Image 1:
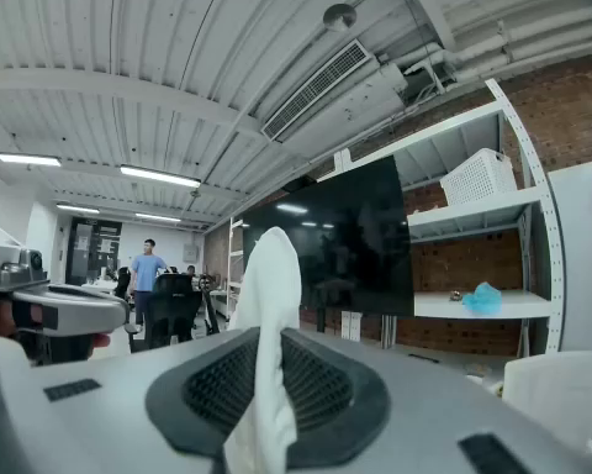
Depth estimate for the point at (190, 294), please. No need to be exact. roughly 4 feet
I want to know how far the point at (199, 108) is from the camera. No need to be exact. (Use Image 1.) roughly 5 feet
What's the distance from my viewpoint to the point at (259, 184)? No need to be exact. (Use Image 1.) roughly 11 feet
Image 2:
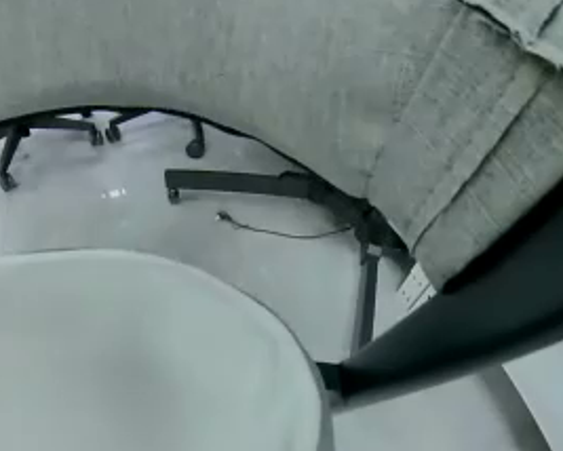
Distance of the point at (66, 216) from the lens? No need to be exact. roughly 3 feet
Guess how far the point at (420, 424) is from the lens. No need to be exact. roughly 2 feet
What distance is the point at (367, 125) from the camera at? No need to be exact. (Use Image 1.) roughly 5 feet
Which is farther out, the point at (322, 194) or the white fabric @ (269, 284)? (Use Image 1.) the point at (322, 194)
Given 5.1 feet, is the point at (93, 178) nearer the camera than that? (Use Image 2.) yes
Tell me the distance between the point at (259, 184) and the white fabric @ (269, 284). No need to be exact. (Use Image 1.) roughly 11 feet
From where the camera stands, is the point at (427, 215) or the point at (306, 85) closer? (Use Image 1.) the point at (427, 215)
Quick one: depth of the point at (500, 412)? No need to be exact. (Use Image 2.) roughly 2 feet
